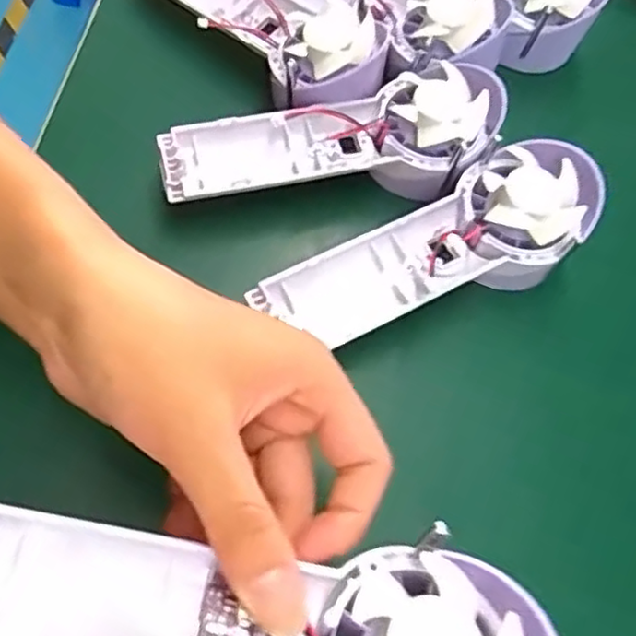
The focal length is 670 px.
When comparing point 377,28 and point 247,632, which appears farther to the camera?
point 377,28

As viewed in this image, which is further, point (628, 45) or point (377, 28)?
point (628, 45)

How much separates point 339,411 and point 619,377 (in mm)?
367

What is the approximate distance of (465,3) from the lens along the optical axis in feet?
1.199

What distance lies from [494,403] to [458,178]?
0.967ft

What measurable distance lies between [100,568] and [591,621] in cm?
43.5

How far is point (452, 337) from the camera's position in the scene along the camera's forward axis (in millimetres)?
609

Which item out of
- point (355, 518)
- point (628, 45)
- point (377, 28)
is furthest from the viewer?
point (628, 45)

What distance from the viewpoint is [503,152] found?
0.341 metres

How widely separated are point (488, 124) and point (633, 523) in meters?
0.322

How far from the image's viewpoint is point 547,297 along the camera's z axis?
55.9cm

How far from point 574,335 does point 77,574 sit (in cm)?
44.1

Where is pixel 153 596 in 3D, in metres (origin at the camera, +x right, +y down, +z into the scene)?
(-0.052, 0.085, 0.215)

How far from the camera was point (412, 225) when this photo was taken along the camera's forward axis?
0.334m

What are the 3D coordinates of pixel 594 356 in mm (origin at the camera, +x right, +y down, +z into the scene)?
(207, 25, 544)

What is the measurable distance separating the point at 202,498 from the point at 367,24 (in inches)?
10.64

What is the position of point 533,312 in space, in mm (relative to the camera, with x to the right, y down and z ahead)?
(171, -8, 569)

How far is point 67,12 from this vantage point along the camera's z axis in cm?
133.3

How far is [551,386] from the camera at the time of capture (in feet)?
1.853

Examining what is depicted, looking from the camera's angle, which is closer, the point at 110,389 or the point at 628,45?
the point at 110,389

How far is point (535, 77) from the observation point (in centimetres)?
42.2

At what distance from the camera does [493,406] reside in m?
0.592

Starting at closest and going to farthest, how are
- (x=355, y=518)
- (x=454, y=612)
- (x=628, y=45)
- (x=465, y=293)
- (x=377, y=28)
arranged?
1. (x=454, y=612)
2. (x=355, y=518)
3. (x=377, y=28)
4. (x=628, y=45)
5. (x=465, y=293)
